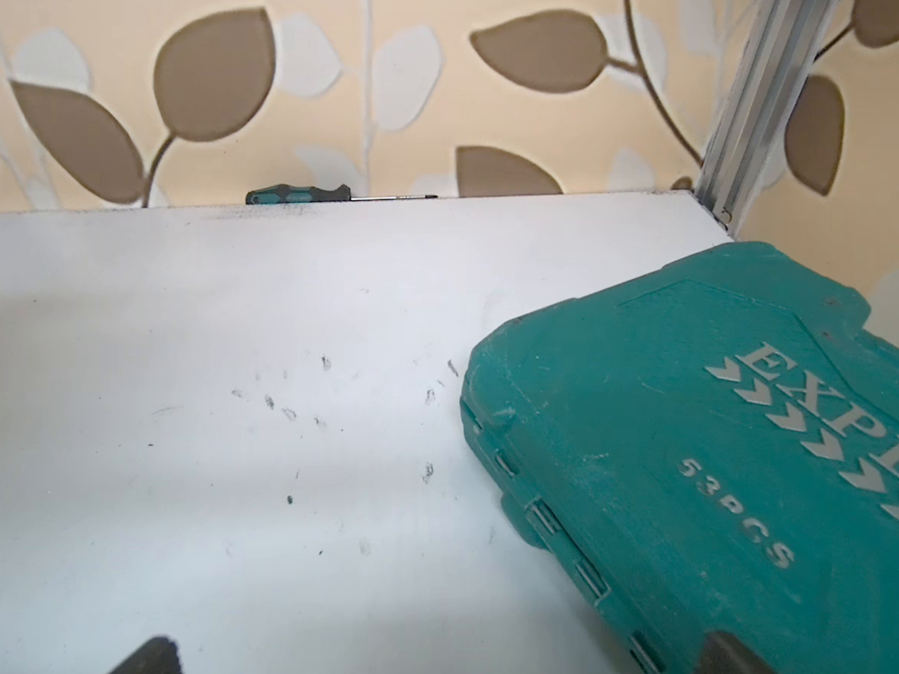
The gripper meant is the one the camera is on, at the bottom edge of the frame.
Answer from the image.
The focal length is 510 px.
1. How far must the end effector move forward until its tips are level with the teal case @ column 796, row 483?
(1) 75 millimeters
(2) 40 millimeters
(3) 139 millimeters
(1) 75 millimeters
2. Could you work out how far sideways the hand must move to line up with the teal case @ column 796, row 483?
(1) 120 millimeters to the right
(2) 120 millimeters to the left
(1) 120 millimeters to the right
